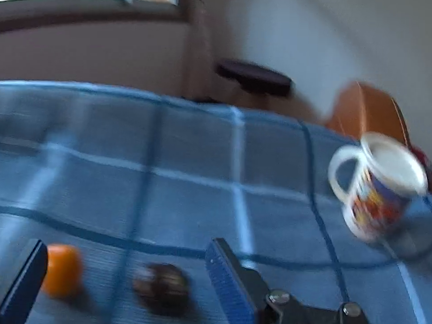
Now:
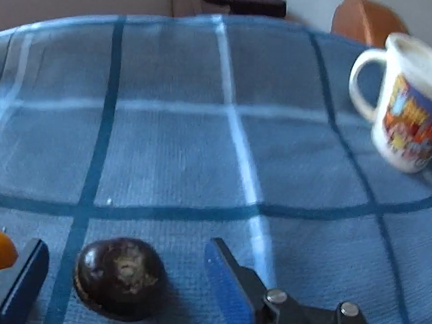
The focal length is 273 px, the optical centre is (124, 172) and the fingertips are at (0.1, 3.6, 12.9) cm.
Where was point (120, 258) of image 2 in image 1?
[168, 274]
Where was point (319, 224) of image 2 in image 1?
[294, 272]
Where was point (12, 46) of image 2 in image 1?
[68, 100]
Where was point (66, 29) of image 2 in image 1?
[117, 98]
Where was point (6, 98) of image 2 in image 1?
[61, 144]
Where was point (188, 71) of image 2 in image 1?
[209, 152]
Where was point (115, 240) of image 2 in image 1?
[160, 263]
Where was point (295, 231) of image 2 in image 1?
[275, 275]
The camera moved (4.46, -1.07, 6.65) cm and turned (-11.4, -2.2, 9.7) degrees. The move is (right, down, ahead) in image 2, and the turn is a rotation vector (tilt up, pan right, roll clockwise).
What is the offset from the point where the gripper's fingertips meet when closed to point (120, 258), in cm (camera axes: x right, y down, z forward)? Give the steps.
Same point in image 1: (168, 274)
Lens distortion: small
Without the rotation = (168, 274) rotated by (11.4, 2.2, -9.7) degrees = (188, 207)
Shift in x = 188 - 120 = 68 px
Pixels from centre = 188 - 124 = 64 px
Depth = (focal length · move right - pixels from centre · move ahead) / shift = (273 · 4.46 - 64 · 6.65) / 68 = (1217.58 - 425.6) / 68 = 791.98 / 68 = 11.6 cm
Right of the camera = (x - centre x) · depth / focal length = (120 - 124) · 11.6 / 273 = -0.2 cm
Down from the camera = (y - centre y) · depth / focal length = (258 - 172) · 11.6 / 273 = 3.7 cm
Offset = (right, down, depth) - fingertips = (-0.2, 3.7, 11.6) - (0.1, 3.6, 12.9) = (-0.3, 0.1, -1.3) cm
Between the fingers? yes
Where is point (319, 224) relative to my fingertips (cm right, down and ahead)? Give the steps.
Same point in image 1: (294, 272)
Lens distortion: too large to triangulate
Depth ≈ 13.3 cm
Right of the camera ≈ 11.9 cm
Down from the camera ≈ 3.2 cm
Offset = (right, down, depth) - fingertips = (11.9, 3.2, 13.3) - (0.1, 3.6, 12.9) = (11.8, -0.4, 0.4) cm
Between the fingers? no
